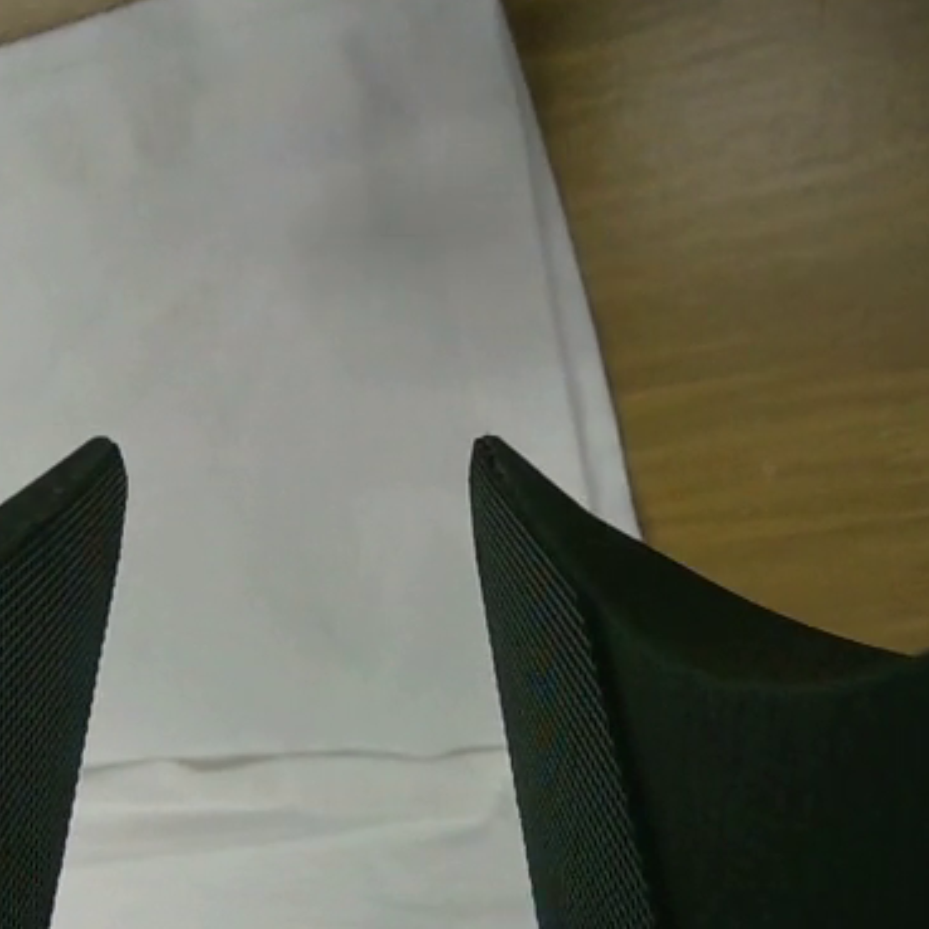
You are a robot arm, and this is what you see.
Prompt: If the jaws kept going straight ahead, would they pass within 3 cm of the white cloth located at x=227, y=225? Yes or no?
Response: yes

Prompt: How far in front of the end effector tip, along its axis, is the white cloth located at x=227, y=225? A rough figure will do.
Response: 6 cm in the pointing direction.

